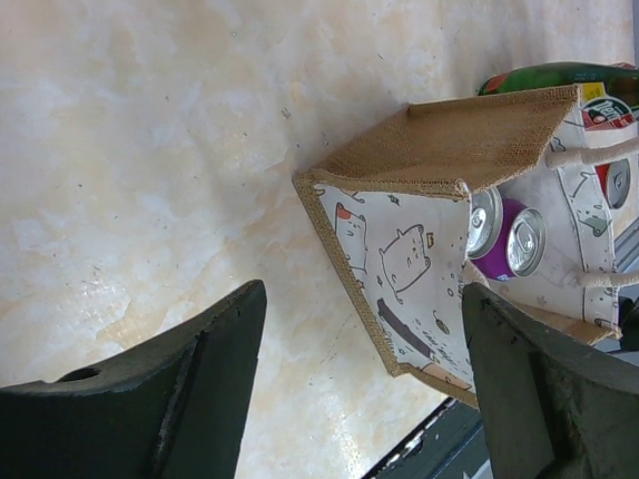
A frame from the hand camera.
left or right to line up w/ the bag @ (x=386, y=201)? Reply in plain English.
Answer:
To line up with the bag @ (x=386, y=201), the gripper must shift right.
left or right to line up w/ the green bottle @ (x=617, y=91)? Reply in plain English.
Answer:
To line up with the green bottle @ (x=617, y=91), the gripper must shift right.
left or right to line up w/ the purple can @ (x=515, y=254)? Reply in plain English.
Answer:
To line up with the purple can @ (x=515, y=254), the gripper must shift right.
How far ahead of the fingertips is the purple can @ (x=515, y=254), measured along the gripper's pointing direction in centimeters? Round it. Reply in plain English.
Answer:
The forward distance from the fingertips along the approach axis to the purple can @ (x=515, y=254) is 12 centimetres.
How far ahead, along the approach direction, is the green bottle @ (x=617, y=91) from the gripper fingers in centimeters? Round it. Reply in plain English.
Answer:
The approach depth from the fingertips to the green bottle @ (x=617, y=91) is about 24 centimetres.
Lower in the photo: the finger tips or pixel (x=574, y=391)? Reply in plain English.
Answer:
In the photo, pixel (x=574, y=391) appears lower than the finger tips.
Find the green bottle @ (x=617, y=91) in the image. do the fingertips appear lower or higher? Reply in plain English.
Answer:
The fingertips are lower in the image.
